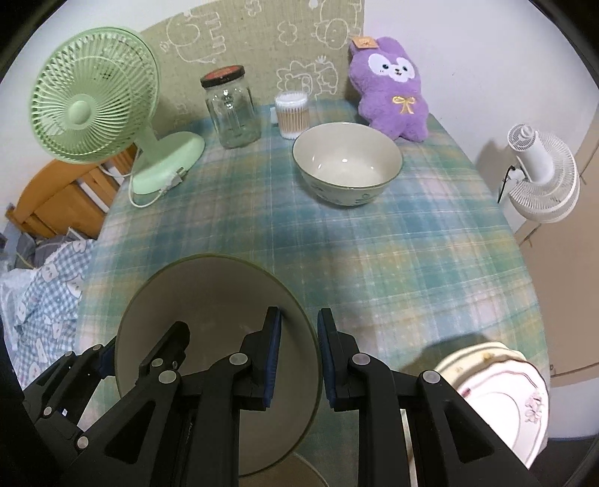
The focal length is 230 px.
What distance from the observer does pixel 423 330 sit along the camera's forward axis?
20.1cm

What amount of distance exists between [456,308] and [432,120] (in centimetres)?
42.1

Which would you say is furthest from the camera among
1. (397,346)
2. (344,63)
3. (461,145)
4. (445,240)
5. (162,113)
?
(461,145)

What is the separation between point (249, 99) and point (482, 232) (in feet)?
1.306

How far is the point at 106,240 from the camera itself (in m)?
0.299

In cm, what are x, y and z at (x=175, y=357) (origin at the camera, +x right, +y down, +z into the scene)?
(-6.8, 5.6, 10.7)

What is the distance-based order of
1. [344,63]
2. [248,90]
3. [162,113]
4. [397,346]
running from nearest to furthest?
[397,346] → [248,90] → [344,63] → [162,113]

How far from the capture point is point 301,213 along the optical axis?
28.1cm

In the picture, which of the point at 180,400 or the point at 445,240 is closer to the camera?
the point at 180,400

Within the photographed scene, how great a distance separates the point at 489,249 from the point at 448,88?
0.414 metres

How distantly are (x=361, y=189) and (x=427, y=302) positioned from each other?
0.136 m

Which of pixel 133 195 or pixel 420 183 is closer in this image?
pixel 420 183

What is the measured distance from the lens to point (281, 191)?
302mm

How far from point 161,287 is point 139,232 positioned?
23.9 cm

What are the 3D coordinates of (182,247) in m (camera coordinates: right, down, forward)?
(-0.150, -0.012, 0.275)

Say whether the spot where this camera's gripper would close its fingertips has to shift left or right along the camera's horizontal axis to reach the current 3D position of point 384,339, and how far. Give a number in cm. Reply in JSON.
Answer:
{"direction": "right", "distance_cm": 8.3}

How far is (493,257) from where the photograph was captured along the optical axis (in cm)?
22.8

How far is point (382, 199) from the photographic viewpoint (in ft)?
0.927

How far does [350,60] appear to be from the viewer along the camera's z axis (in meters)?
0.325

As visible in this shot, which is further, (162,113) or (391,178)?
(162,113)

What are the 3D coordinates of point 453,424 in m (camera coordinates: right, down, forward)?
(0.049, 0.053, 0.046)

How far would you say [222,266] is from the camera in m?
0.128

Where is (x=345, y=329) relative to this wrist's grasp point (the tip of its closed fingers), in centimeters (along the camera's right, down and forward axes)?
(4.5, 3.4, 8.3)

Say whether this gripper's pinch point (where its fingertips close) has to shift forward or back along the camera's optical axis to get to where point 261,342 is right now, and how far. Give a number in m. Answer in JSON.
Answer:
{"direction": "back", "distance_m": 0.041}

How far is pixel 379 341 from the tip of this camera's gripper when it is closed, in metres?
0.116

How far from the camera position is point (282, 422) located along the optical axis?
0.103 m

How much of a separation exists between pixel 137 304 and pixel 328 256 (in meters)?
0.192
